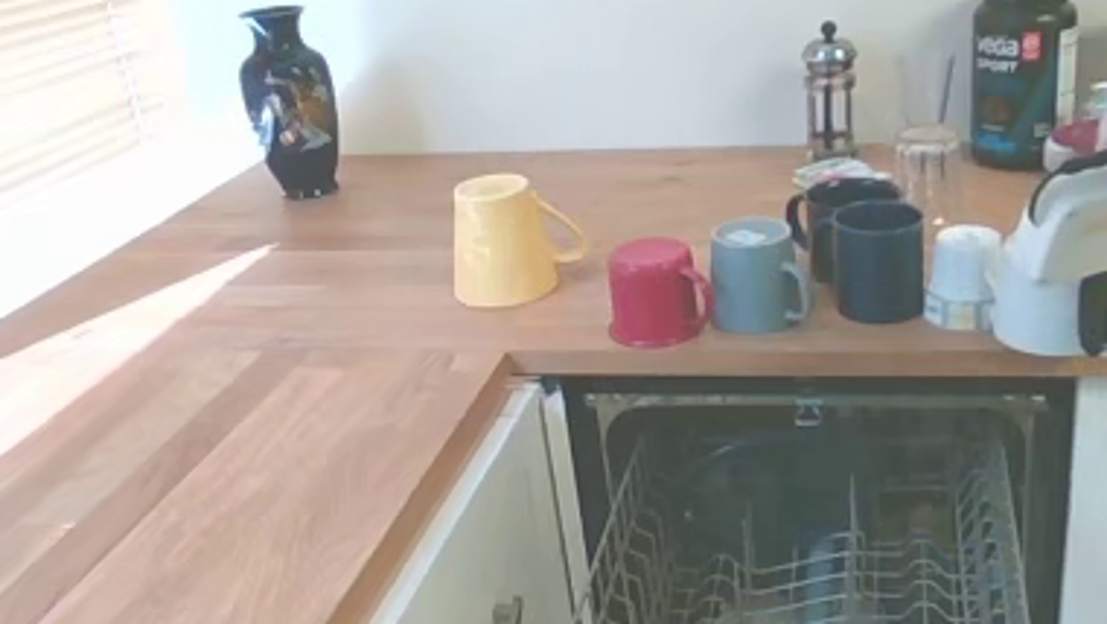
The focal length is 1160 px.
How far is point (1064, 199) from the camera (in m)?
0.78
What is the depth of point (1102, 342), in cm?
89.8
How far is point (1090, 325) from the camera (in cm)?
89.5
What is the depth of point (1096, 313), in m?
0.88
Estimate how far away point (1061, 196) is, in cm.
78.4
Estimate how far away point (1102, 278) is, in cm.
85.1
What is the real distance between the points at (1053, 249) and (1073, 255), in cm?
2.3
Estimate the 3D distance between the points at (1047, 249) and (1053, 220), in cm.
2.2
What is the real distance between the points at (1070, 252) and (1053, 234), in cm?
2.7
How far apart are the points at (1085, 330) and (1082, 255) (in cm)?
11.5
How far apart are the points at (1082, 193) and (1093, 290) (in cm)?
11.7
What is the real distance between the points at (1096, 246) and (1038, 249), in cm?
4.7
